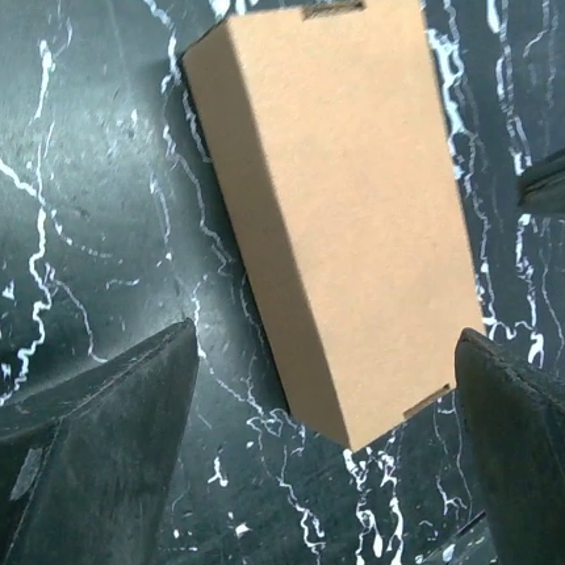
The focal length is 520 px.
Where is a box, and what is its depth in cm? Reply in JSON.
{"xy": [317, 97], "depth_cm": 19.8}
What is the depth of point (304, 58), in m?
0.193
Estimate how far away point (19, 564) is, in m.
0.069
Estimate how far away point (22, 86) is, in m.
0.186
